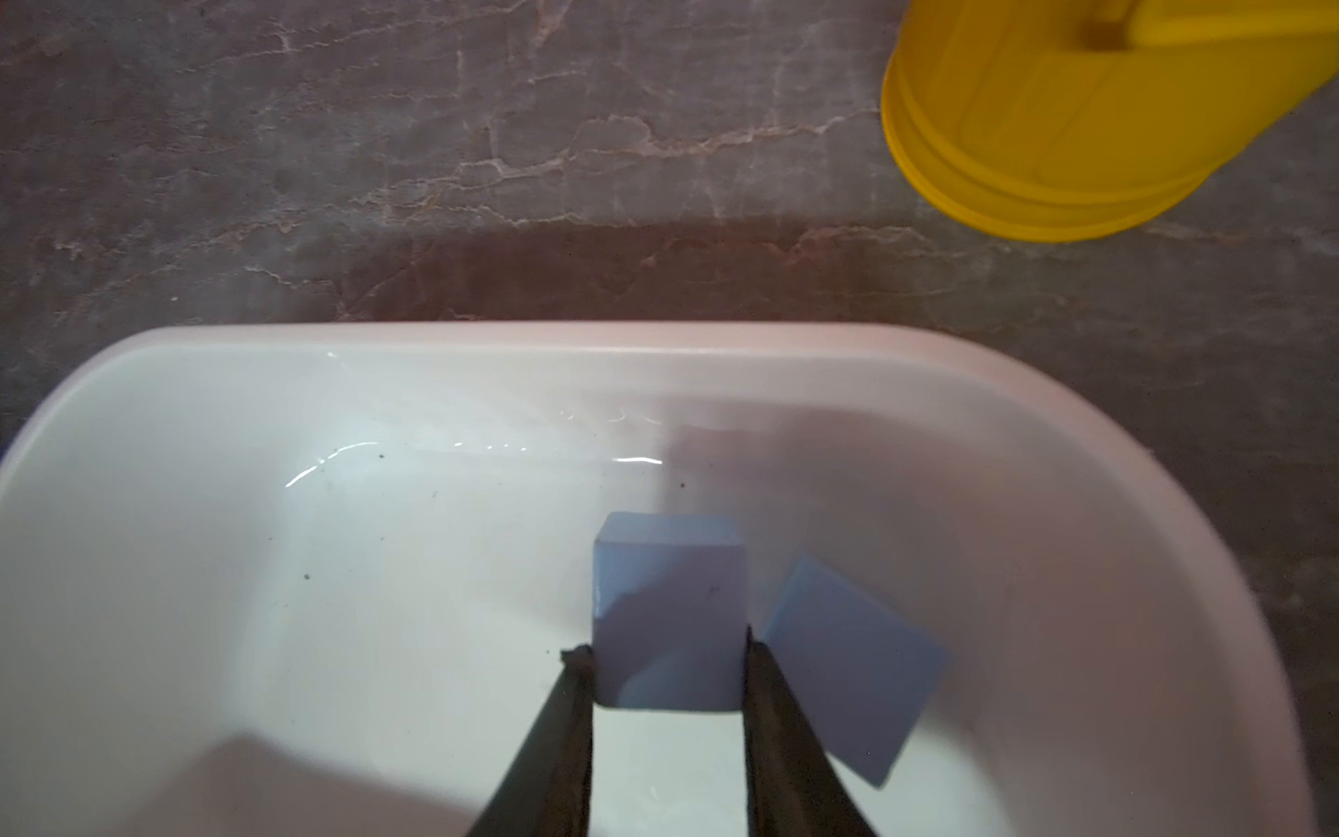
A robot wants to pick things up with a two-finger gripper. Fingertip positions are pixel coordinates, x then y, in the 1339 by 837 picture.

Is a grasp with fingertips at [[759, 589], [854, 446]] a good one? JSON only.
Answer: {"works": false, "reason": "finger_hits_object"}

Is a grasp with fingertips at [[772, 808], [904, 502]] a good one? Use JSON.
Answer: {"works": false, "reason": "blocked"}

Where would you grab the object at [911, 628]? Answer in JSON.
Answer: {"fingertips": [[787, 727], [866, 557]]}

